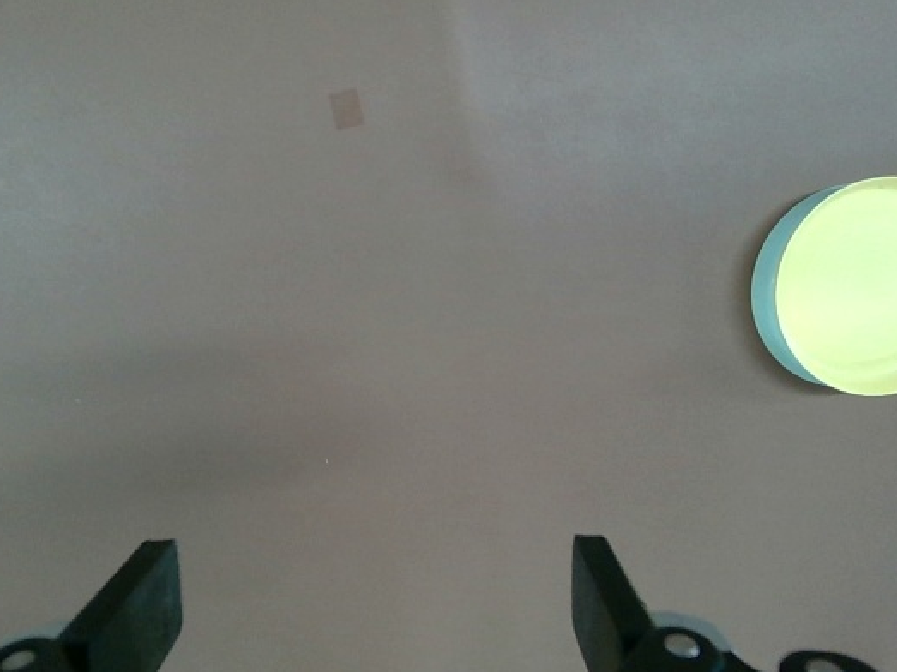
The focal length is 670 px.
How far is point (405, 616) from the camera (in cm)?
61.4
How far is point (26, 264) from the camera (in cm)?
56.2
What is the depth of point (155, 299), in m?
0.57
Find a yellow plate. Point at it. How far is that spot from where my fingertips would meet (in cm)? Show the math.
Where the fingertips would meet: pixel (378, 550), depth ≈ 16.4 cm
Yellow plate: pixel (870, 273), depth ≈ 57.3 cm
Forward = object depth - fingertip depth = 57.3 - 16.4 = 40.9 cm
Right of the fingertips ≈ 40.2 cm
Down from the fingertips ≈ -8.4 cm
Distance = √(forward² + right² + down²) = √(40.9² + 40.2² + (-8.4)²) = 58.0 cm
